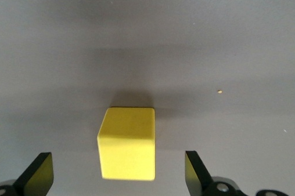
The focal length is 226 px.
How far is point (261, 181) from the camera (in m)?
0.253
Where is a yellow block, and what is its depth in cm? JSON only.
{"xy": [126, 144], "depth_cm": 18.8}
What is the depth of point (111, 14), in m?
0.196
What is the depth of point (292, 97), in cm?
20.9
